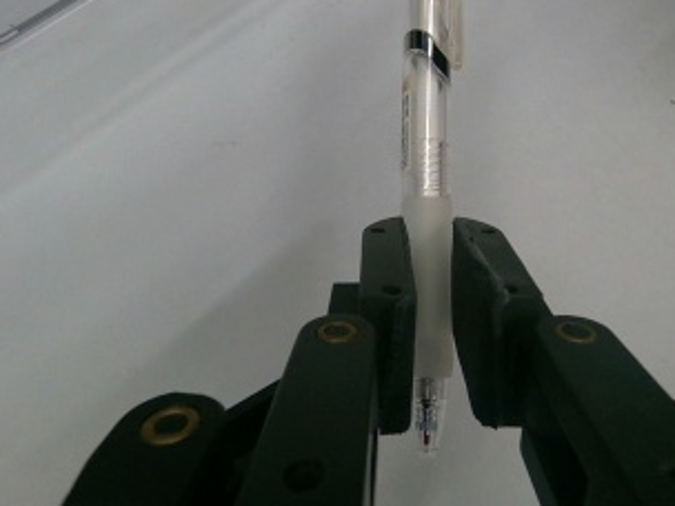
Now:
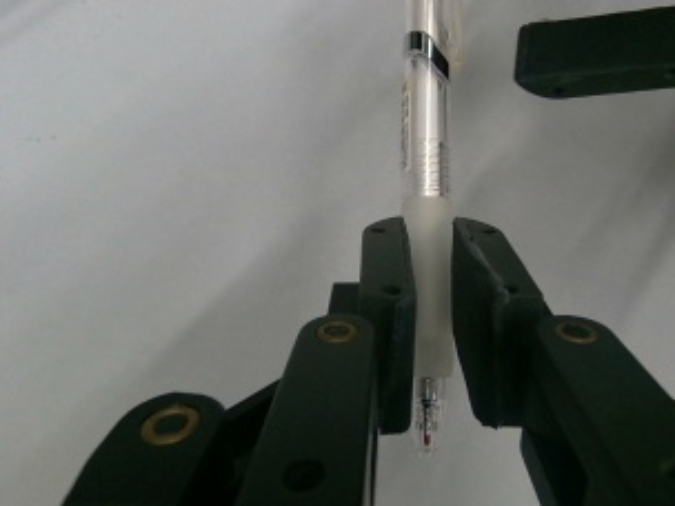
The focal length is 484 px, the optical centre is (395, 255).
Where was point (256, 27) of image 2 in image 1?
hidden
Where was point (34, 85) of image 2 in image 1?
[226, 99]
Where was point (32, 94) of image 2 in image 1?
[224, 107]
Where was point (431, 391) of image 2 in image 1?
moved
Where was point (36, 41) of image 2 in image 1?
[229, 61]
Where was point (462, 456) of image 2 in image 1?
hidden
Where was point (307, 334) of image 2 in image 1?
on the gripper
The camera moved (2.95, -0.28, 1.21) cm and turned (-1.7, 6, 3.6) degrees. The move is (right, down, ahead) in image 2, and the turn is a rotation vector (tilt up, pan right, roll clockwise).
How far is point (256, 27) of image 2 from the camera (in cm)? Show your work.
Same point in image 1: hidden, so can't triangulate
Depth by eye ≈ 16.3 cm
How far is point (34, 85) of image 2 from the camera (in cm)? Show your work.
Same point in image 1: (226, 99)
Lens distortion: small
Corrected for the turn = (226, 99) rotated by (1.7, -6, -3.6) degrees = (154, 89)
Shift in x = 154 - 34 = 120 px
Pixels from centre = 154 - 395 = -241 px
Depth = (focal length * move right - pixels from centre * move ahead) / shift = (484 * 2.95 - (-241) * 1.21) / 120 = (1427.8 - (-291.61)) / 120 = 1719.41 / 120 = 14.3 cm
